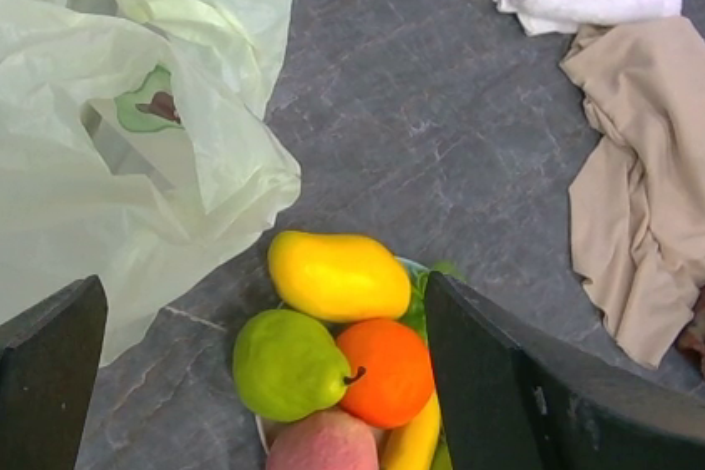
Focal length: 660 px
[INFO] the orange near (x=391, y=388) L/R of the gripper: right
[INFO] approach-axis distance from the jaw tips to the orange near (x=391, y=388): 105 millimeters
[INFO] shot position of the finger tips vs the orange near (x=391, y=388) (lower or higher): higher
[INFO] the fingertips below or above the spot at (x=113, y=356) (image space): above
